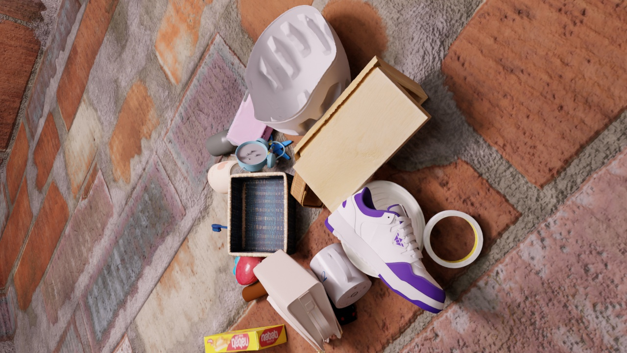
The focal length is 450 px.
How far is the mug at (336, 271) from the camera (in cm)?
87.3
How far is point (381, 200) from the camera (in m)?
0.806
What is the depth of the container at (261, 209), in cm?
103.0
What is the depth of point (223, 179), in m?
1.097
